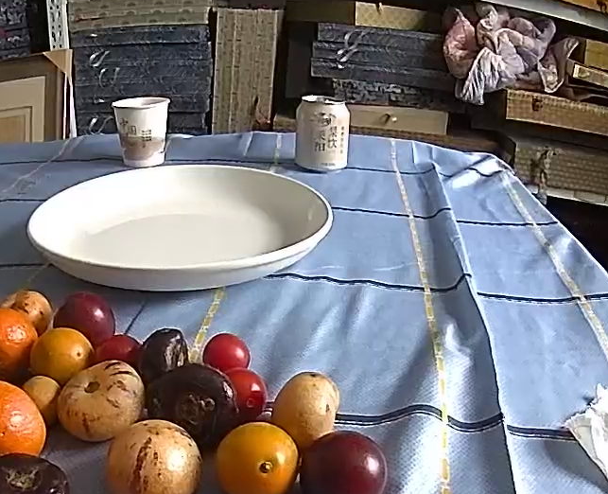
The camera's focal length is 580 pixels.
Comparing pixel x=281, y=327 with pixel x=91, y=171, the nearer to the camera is pixel x=281, y=327.
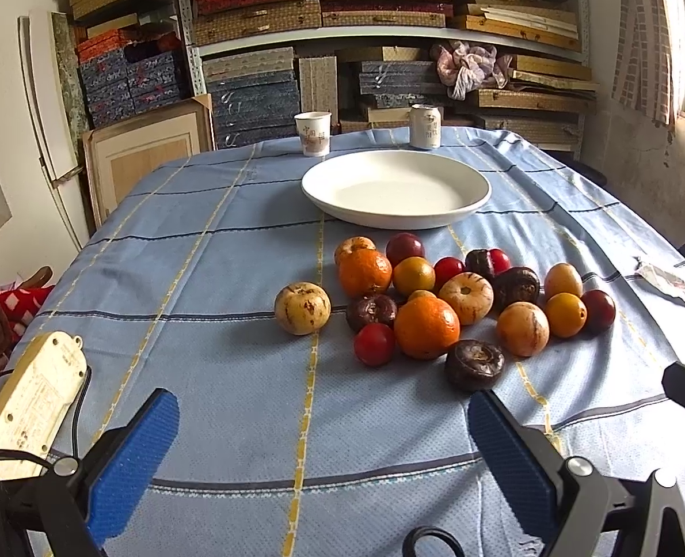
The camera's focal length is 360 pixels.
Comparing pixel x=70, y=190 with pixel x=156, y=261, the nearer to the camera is pixel x=156, y=261.
